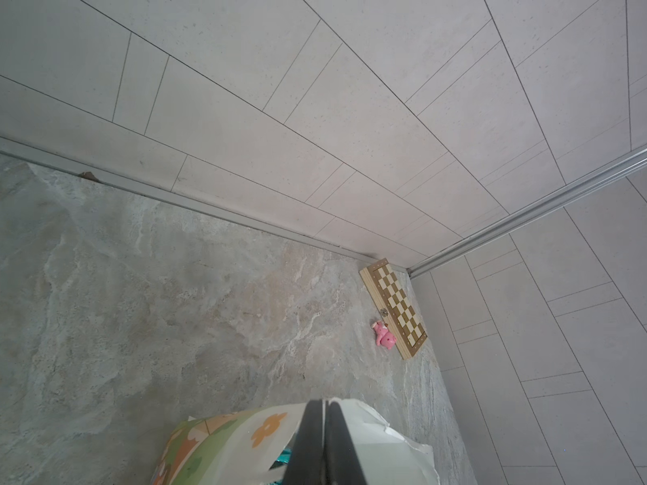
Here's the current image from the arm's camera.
How far away does point (575, 463) sit from the point where this was shot?
608 millimetres.

If I'm looking through this camera, how far away is point (439, 233)?
806 millimetres.

the camera and point (641, 51) less than 250 millimetres apart?
No.

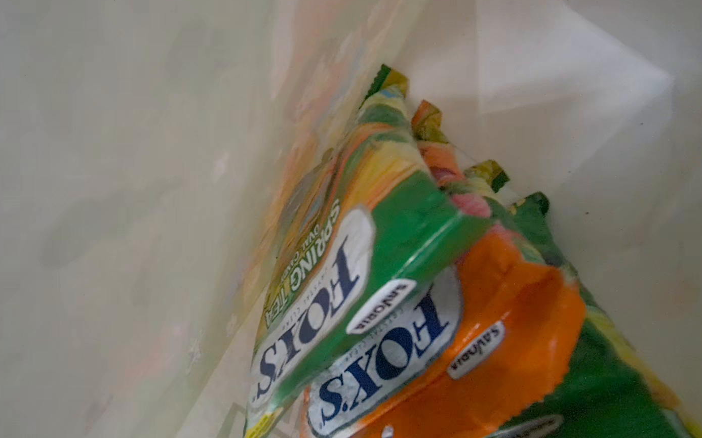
How far away does point (618, 115) sit from the point where this was shot?
199 millimetres.

If I'm looking through this camera, how far away is point (615, 150)?
194 millimetres.

the camera and point (321, 331) less than 200 millimetres apart?
Yes.

